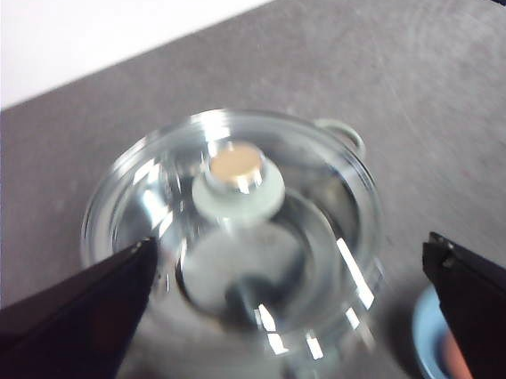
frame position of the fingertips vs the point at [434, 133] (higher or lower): lower
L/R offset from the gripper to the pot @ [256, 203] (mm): left 26
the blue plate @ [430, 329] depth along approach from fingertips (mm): 191
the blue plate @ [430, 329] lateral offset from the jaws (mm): right 131
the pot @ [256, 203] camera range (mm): 295
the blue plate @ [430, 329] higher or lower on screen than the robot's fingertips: lower
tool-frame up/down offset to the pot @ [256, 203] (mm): down 57
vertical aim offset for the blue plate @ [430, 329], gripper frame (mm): down 209
